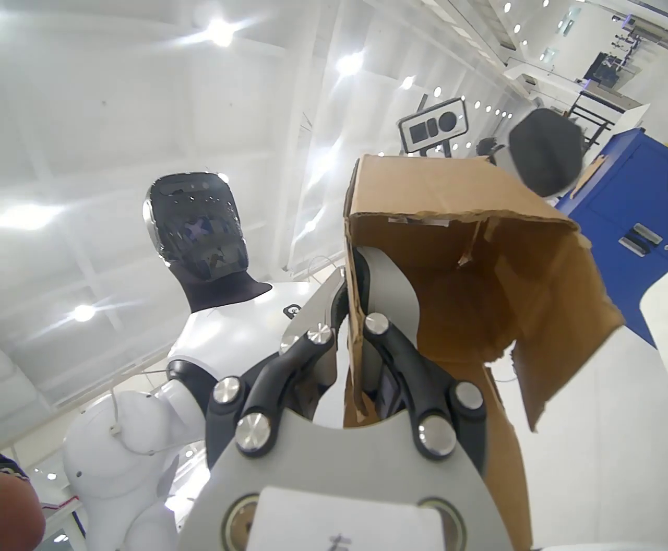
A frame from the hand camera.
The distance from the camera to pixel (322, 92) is 3.88 metres.
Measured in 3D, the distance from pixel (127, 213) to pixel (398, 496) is 4.27 metres.
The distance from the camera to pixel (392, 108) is 4.93 metres.
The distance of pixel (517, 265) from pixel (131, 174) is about 4.15 metres.
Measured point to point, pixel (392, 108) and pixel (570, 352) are 5.85 metres apart.
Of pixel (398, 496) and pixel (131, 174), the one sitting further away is pixel (131, 174).
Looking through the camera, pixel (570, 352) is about 0.10 metres away.
